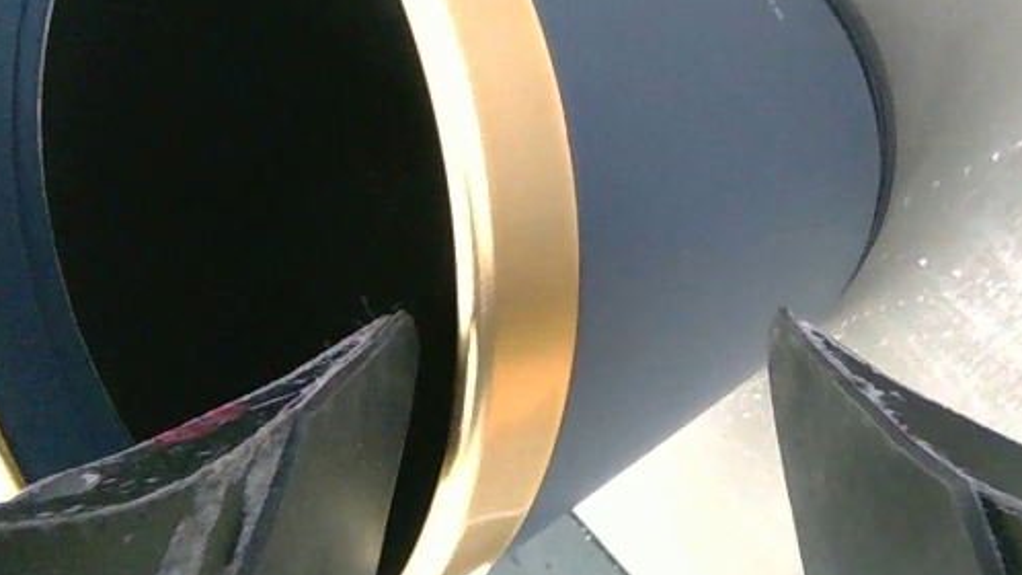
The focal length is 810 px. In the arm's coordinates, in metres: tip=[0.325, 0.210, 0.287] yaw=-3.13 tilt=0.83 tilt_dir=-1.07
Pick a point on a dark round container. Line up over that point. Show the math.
Dark round container: pixel (581, 198)
Going straight down, the gripper lands at: (591, 329)
Error right in the picture: about -0.002 m
Error up in the picture: about 0.025 m
Picture right, in the arm's axes = (cos(yaw), sin(yaw)) = (cos(-3.13), sin(-3.13)) = (-1.000, -0.012)
Picture up, in the arm's axes = (-sin(yaw), cos(yaw)) = (0.012, -1.000)
Move = error right * picture right + error up * picture up = -0.002 * (-1.000, -0.012) + 0.025 * (0.012, -1.000) = (0.002, -0.025) m
New position = tip + move = (0.325, 0.210) + (0.002, -0.025) = (0.327, 0.185) m
Length of the move = sqrt(0.002^2 + (-0.025)^2) = 0.025 m
Lined up before moving (within 0.02 m)? 0.025 >= 0.02, so no
